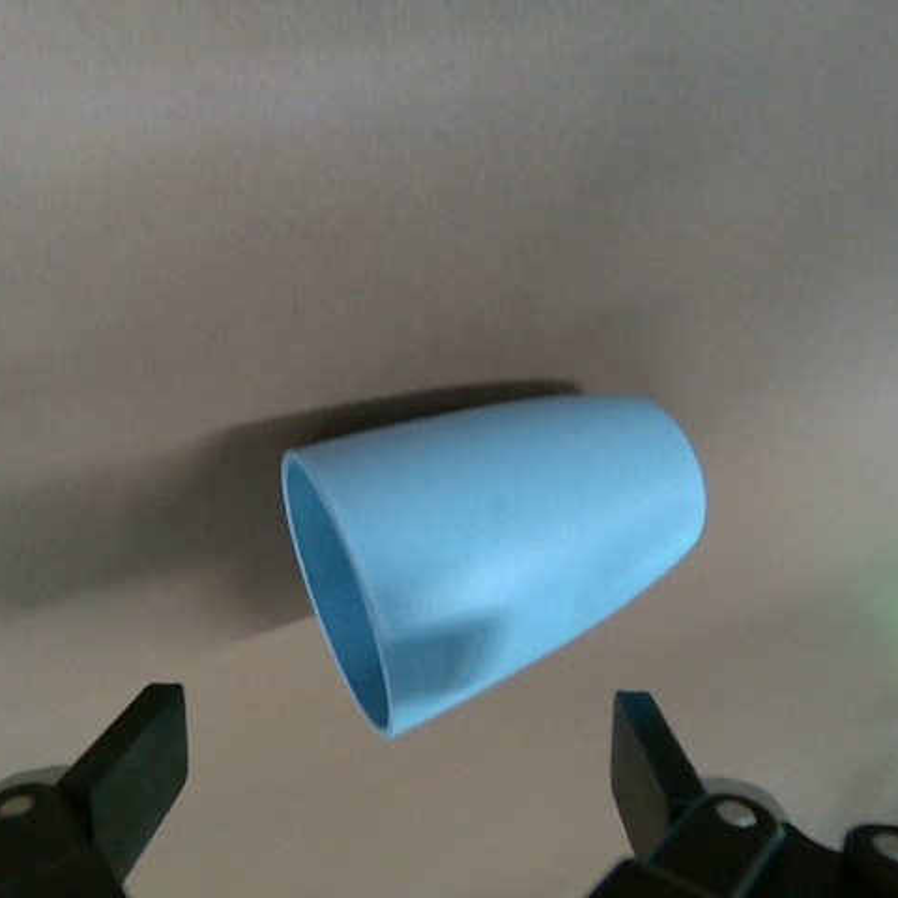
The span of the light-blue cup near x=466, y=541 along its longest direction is 11.9 centimetres.
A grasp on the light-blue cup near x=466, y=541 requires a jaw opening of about 6.8 centimetres.
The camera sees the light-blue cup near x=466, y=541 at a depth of 17.0 centimetres.
